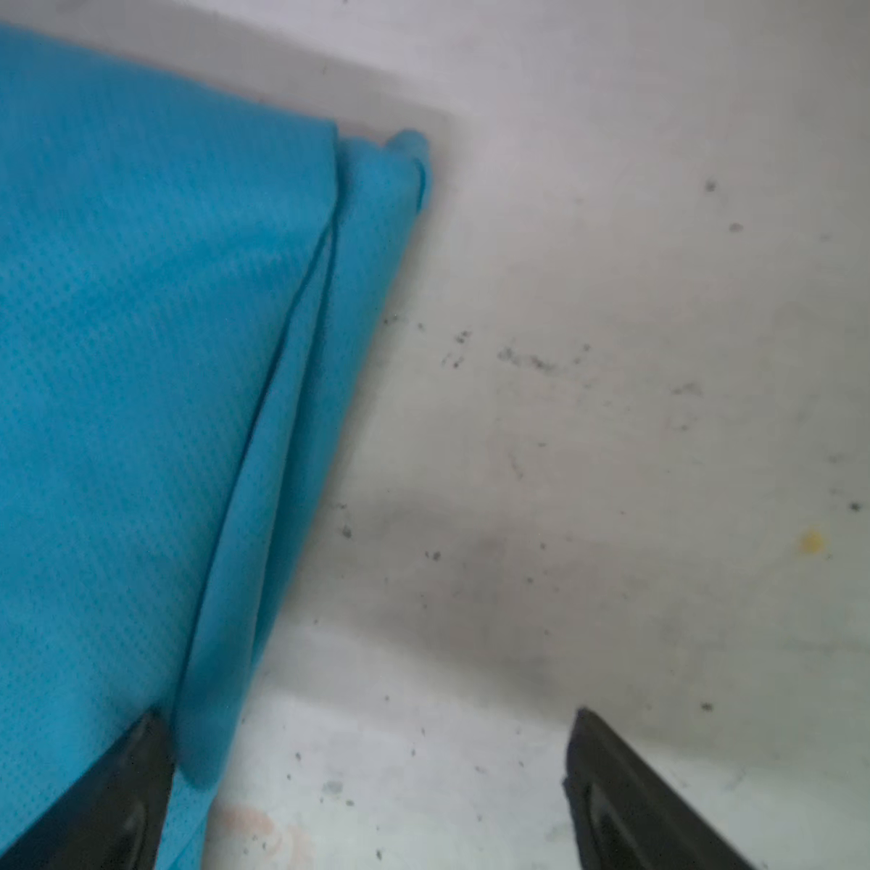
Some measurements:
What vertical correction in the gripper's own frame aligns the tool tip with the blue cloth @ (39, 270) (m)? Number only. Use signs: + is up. 0.078
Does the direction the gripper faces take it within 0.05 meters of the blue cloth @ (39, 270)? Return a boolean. false
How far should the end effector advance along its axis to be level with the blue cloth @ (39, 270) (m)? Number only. 0.020
